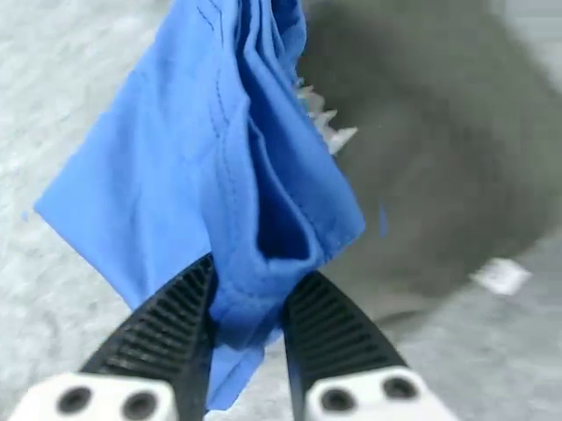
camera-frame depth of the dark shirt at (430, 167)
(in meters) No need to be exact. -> 0.18 m.
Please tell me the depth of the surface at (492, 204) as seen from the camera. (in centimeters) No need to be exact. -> 18 cm.
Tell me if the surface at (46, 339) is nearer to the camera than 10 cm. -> No.
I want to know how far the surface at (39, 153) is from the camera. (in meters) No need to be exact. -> 0.23 m.
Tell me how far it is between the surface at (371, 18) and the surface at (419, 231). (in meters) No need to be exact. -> 0.10 m.
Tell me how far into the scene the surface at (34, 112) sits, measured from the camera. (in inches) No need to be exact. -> 9 in.
